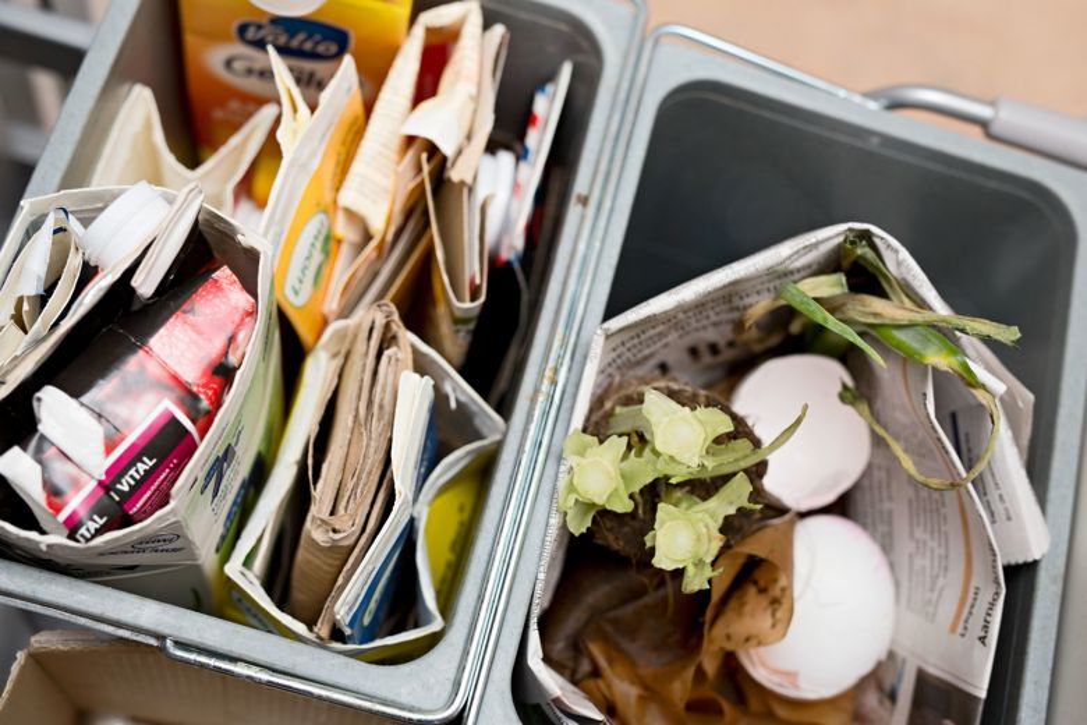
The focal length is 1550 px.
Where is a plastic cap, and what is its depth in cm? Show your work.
Location: (124, 225)
Opposite edges: (88, 261), (158, 193)
Size in the image = √((158 − 88)² + (261 − 193)²) = 98 px
Physical size ≈ 2.5 cm
Depth = focal length × physical size ÷ size in the image = 1550 × 2.5 ÷ 98 = 39.5 cm
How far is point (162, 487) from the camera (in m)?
0.39
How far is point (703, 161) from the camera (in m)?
0.52
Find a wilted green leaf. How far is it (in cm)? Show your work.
Location: (913, 317)
Opposite edges: (824, 303), (1019, 335)
Size in the image = √((1019 − 824)² + (335 − 303)²) = 198 px
Physical size ≈ 5.7 cm
Depth = focal length × physical size ÷ size in the image = 1550 × 5.7 ÷ 198 = 44.6 cm
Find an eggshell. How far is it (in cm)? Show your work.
Location: (829, 614)
Opposite edges: (802, 699), (859, 526)
Size in the image = √((859 − 802)² + (699 − 526)²) = 182 px
Physical size ≈ 5.5 cm
Depth = focal length × physical size ÷ size in the image = 1550 × 5.5 ÷ 182 = 46.8 cm
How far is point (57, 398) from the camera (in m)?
0.38
